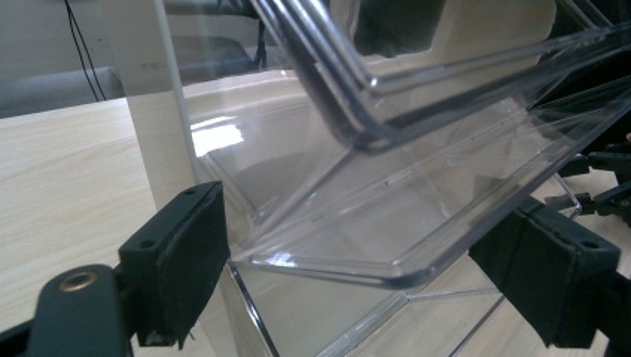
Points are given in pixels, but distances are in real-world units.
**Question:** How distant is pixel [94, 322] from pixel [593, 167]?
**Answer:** ~0.489 m

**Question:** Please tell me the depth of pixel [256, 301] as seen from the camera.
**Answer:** ~0.236 m

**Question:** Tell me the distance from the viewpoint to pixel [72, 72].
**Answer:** ~1.304 m

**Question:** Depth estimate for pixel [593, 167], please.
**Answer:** ~0.378 m

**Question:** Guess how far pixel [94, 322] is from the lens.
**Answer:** ~0.051 m

